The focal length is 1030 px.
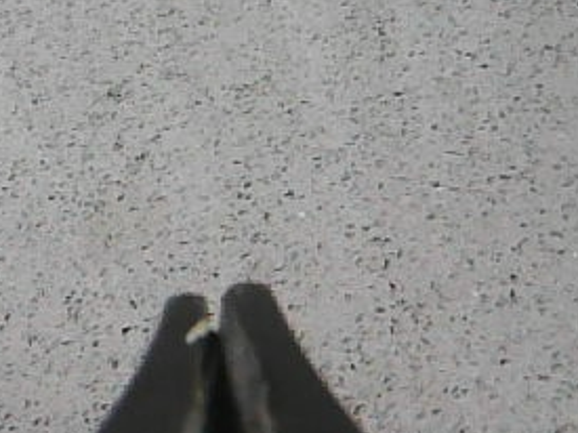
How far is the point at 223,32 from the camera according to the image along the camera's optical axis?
386mm

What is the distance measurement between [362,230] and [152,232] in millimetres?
67

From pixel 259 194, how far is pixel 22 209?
0.271 ft

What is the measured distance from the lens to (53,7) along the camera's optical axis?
415mm

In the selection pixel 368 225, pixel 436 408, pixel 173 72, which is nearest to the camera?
pixel 436 408

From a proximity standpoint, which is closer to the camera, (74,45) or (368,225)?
(368,225)

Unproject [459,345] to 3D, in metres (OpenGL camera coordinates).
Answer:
(0.045, -0.034, -0.290)

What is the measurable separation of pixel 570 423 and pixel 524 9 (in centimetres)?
15.5

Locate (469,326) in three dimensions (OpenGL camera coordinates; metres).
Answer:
(0.049, -0.029, -0.293)

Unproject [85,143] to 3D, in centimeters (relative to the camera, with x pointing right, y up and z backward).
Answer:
(-7.2, 2.5, -36.3)

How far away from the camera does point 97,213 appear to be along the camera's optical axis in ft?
1.120

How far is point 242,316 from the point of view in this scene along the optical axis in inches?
4.19

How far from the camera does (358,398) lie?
0.285 meters

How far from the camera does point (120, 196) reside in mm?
344

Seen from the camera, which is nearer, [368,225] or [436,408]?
[436,408]

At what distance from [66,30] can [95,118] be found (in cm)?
5.6

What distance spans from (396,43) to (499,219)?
0.280 feet

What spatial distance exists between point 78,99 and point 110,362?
11.4 cm

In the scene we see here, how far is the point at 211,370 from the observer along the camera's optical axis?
9.6 centimetres

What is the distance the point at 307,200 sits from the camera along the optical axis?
1.079ft

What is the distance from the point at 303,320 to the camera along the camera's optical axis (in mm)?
303

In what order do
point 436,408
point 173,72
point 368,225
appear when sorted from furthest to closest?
point 173,72 > point 368,225 > point 436,408
